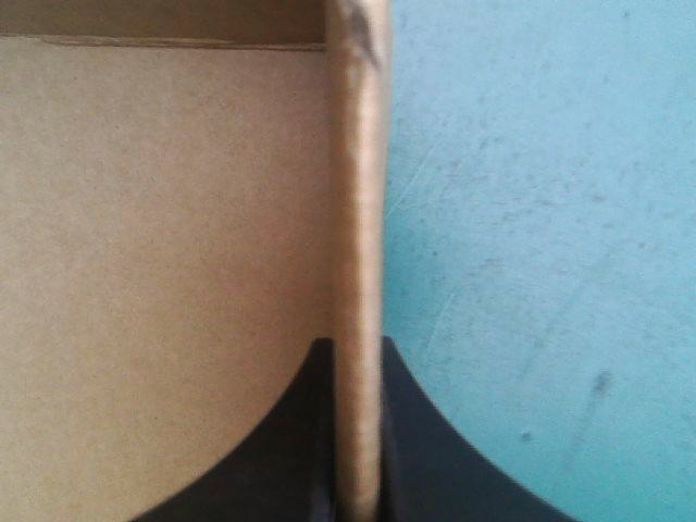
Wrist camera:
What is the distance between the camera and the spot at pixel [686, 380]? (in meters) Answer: 0.224m
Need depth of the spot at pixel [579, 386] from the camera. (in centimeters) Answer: 22.5cm
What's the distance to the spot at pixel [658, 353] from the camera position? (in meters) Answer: 0.223m
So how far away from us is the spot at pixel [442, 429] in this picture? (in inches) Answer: 3.3in
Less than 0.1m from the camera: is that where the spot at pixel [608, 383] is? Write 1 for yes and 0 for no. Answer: 0
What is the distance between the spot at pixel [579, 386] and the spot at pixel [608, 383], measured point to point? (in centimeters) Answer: 1.2cm
